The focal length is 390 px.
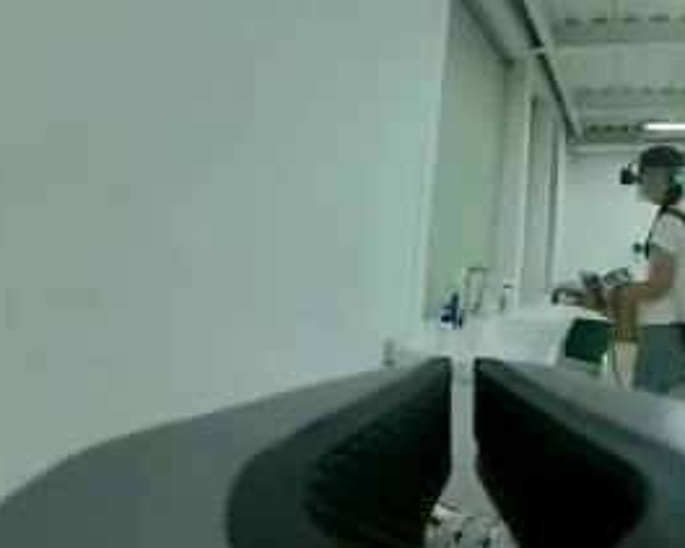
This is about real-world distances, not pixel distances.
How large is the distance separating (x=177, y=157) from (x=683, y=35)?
317.8 cm

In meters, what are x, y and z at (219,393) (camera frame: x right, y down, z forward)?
(-0.248, 0.240, 0.822)

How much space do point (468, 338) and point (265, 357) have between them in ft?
2.592

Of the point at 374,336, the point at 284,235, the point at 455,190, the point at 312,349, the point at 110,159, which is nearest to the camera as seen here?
the point at 110,159

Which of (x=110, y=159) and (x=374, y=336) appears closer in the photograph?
(x=110, y=159)

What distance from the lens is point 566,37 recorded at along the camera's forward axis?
7.317 ft

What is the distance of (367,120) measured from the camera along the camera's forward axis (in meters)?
1.047

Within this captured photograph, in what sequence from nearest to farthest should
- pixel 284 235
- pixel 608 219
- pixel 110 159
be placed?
pixel 110 159
pixel 284 235
pixel 608 219

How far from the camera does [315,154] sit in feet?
3.006

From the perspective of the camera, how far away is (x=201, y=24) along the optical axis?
62.0 centimetres

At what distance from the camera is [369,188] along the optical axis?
1.108 metres

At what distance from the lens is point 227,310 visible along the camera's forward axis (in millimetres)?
809

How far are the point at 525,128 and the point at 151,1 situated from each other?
269.4 cm

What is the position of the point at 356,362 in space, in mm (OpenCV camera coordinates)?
(37, 257, 1183)

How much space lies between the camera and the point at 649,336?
124.8 cm

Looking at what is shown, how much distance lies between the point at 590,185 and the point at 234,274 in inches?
179.34

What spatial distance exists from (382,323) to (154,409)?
2.396 ft

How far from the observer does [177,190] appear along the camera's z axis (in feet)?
2.225

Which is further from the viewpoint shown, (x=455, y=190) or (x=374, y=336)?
(x=455, y=190)

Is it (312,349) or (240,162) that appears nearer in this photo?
(240,162)

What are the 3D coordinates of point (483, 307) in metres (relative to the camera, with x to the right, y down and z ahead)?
(0.618, 0.170, 1.699)

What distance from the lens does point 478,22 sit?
6.396 feet

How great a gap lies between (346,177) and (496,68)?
2.038 meters
